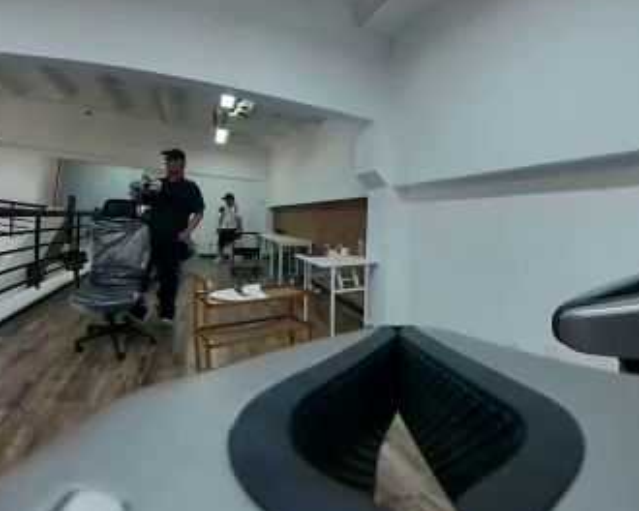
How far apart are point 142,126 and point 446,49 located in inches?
271.18

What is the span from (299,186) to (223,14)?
3552mm

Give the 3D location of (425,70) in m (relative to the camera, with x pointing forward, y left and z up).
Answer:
(2.055, -0.859, 1.584)

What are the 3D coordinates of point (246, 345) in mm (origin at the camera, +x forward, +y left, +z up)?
(2748, 666, -820)

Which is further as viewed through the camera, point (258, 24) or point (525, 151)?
point (258, 24)

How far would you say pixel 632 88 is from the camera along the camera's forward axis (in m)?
0.705

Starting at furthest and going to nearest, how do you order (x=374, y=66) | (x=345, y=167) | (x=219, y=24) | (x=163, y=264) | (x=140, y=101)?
1. (x=140, y=101)
2. (x=345, y=167)
3. (x=163, y=264)
4. (x=374, y=66)
5. (x=219, y=24)

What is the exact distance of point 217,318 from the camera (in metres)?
3.403

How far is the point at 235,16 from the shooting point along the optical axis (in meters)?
1.978

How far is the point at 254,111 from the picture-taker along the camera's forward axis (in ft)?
14.095

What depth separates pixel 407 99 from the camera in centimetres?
230.8

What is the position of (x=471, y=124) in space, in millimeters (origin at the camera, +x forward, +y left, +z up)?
(1684, -1034, 889)

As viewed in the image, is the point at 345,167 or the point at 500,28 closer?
the point at 500,28

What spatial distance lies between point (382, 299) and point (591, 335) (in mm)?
2697

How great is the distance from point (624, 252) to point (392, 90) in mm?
2446

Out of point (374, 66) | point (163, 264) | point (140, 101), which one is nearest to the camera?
point (374, 66)

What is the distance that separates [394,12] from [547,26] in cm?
157.9

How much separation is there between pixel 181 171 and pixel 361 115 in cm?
184.9

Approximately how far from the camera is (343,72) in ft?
7.785

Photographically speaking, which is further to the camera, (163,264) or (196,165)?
(196,165)

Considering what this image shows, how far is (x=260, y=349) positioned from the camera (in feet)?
8.740

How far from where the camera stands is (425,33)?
1.996 m

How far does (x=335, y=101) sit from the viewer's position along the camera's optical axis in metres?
2.399
